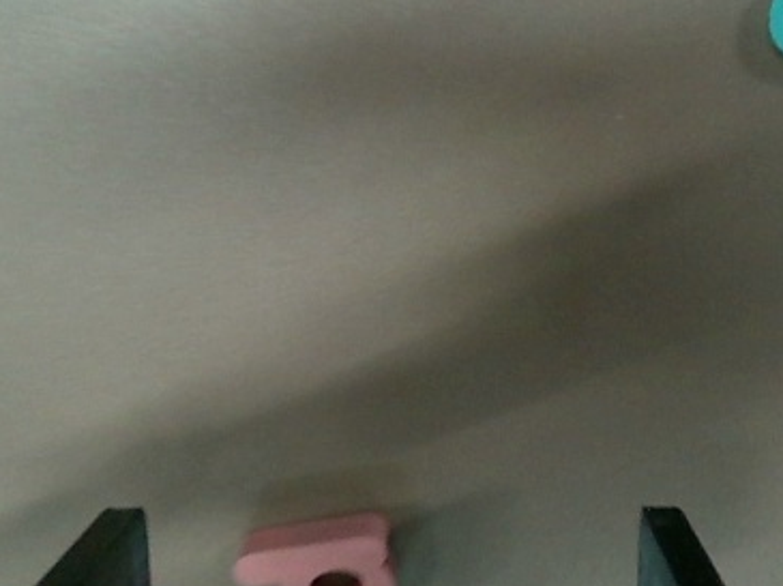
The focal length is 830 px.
### Estimate the straight-line distance from the gripper tips to the salmon-red letter @ (327, 572).
2.8 cm.

